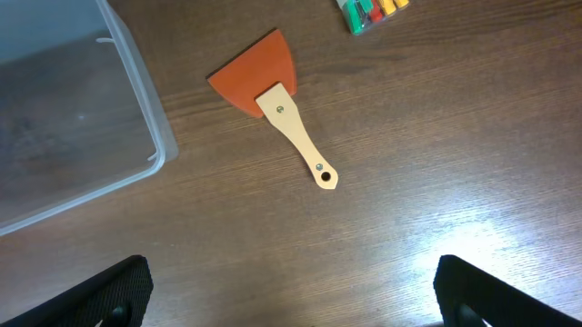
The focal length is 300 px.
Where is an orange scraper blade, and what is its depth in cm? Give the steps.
Location: (261, 68)
Edges: (229, 101), (290, 57)
Apparent span = sqrt((290 - 229)^2 + (101 - 57)^2) = 75 px
Actual span ≈ 8.4 cm
Depth = focal length * actual span / apparent span = 300 * 8.4 / 75 = 33.6 cm
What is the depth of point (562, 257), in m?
0.333
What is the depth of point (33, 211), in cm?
36.4
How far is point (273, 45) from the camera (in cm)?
32.7
